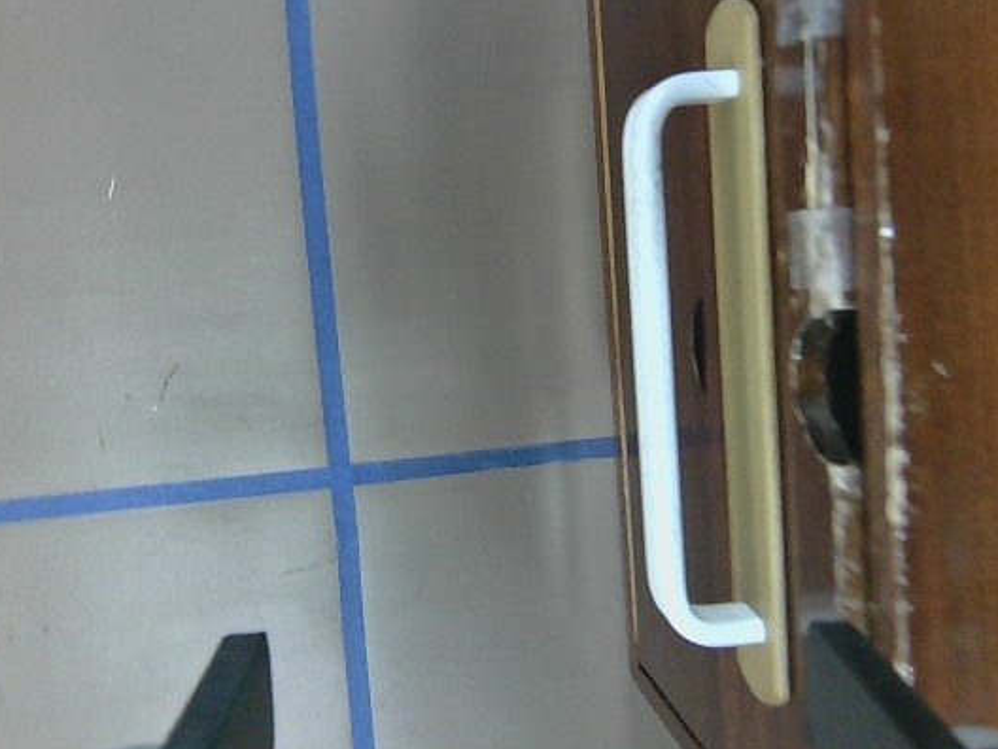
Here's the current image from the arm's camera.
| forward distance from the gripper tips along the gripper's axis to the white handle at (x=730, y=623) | 9 centimetres |
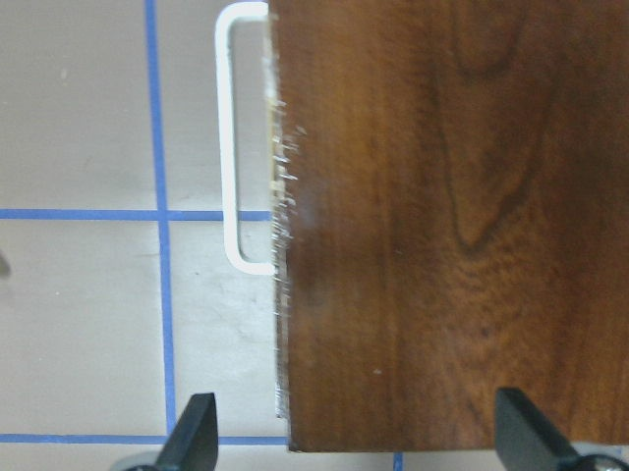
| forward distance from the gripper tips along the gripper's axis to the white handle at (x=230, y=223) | 30 centimetres |
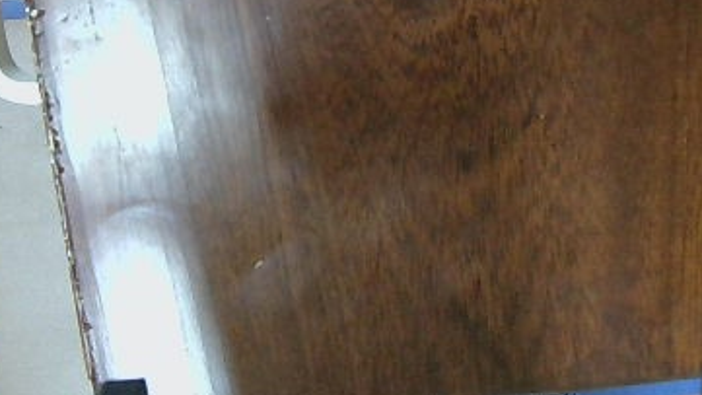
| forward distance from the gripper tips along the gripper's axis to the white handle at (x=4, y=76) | 14 centimetres |
